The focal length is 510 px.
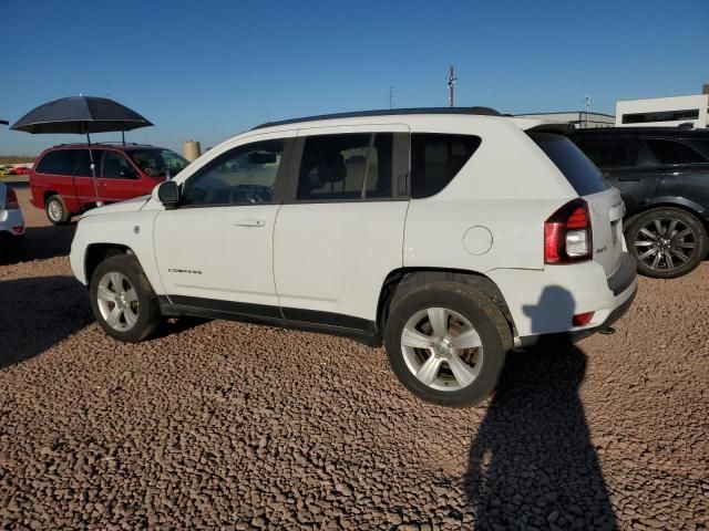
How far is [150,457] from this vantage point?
9.20 ft

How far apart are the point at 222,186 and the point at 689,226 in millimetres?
5212

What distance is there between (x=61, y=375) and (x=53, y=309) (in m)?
1.92

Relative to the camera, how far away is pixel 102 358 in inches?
164

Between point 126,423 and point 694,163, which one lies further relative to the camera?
point 694,163

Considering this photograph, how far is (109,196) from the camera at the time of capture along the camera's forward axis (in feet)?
34.9

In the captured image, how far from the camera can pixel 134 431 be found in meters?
3.06

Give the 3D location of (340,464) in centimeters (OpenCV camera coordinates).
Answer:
(-7, 105, 271)

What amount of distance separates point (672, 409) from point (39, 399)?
4.11 meters

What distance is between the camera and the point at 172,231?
3990 mm

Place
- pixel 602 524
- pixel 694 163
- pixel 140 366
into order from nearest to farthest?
pixel 602 524, pixel 140 366, pixel 694 163

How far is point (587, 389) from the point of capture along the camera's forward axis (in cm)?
341

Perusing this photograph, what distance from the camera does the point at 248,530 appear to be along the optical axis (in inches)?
88.7

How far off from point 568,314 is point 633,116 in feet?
183

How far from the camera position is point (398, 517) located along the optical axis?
2307 millimetres

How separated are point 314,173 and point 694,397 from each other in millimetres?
2876

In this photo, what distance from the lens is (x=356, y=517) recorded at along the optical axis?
232cm

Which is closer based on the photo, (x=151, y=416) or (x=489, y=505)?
(x=489, y=505)

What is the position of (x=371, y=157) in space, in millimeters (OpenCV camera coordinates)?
(114, -717, 3404)

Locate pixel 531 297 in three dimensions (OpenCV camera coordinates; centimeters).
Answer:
(99, 18, 288)

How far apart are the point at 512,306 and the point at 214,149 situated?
8.25 feet

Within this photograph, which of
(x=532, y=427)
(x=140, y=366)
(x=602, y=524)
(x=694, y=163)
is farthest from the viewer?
(x=694, y=163)

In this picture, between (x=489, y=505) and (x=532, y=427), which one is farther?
(x=532, y=427)
